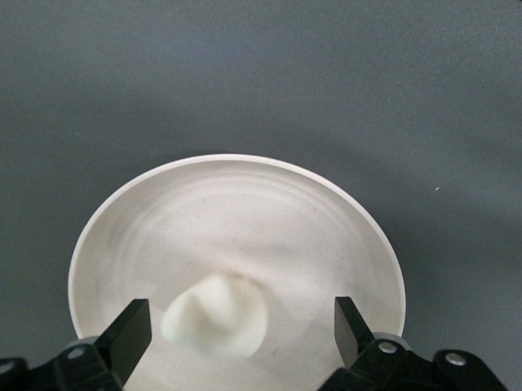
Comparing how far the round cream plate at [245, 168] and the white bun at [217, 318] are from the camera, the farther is the white bun.
